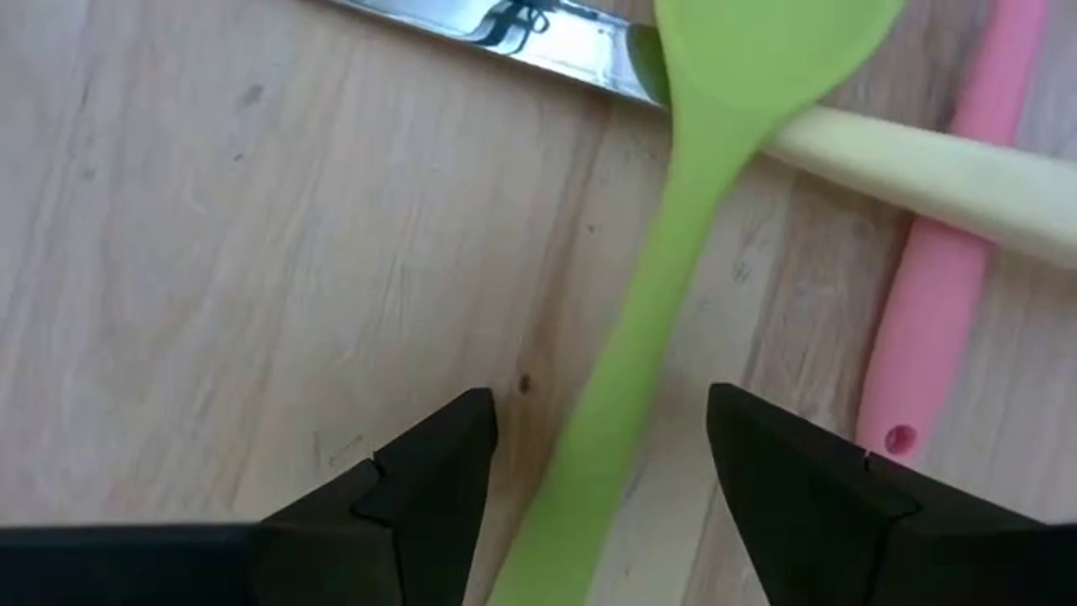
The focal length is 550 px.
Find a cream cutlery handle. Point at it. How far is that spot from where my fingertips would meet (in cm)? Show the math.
Where the fingertips would meet: pixel (593, 403), depth: about 11.0 cm
Cream cutlery handle: pixel (993, 191), depth: about 8.3 cm
Ahead = object depth - fingertip depth = 8.3 - 11.0 = -2.7 cm
Right of the fingertips: about 5.9 cm
Down from the fingertips: about -3.7 cm
Total distance = sqrt(ahead^2 + right^2 + down^2) = sqrt((-2.7)^2 + 5.9^2 + (-3.7)^2) = 7.5 cm
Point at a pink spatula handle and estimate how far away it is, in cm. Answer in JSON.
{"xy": [921, 339], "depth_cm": 9.6}
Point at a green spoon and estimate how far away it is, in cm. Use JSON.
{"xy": [761, 53], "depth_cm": 8.2}
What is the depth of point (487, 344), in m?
0.100
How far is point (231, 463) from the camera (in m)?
0.097
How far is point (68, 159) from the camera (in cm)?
9.2
